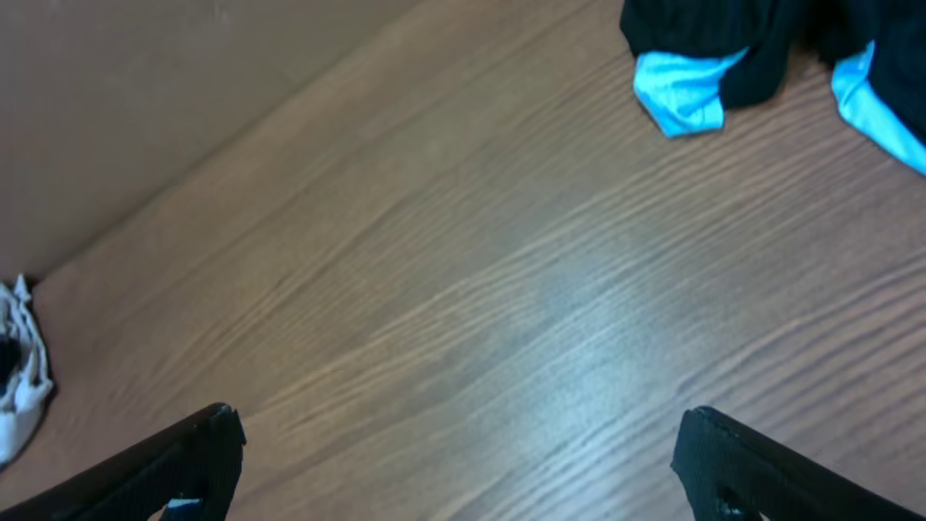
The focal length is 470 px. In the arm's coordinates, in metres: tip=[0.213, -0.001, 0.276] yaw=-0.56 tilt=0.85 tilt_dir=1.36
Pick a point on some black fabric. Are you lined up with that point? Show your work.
Black fabric: pixel (899, 62)
Spot straight below the gripper: (599, 435)
Offset right in the image ≈ 0.234 m
Offset up in the image ≈ 0.253 m
Image right, in the arm's axes = (cos(yaw), sin(yaw)) = (cos(-0.56), sin(-0.56)) = (0.847, -0.531)
Image up, in the arm's axes = (-sin(yaw), cos(yaw)) = (0.531, 0.847)
Move = offset right × image right + offset up × image up = 0.234 × (0.847, -0.531) + 0.253 × (0.531, 0.847) = (0.333, 0.090) m
Goal = tip + move = (0.213, -0.001) + (0.333, 0.090) = (0.546, 0.089) m
Distance to move = √(0.333² + 0.090²) = 0.345 m
Lined up (within 0.02 m)? 0.345 ≥ 0.02, so no
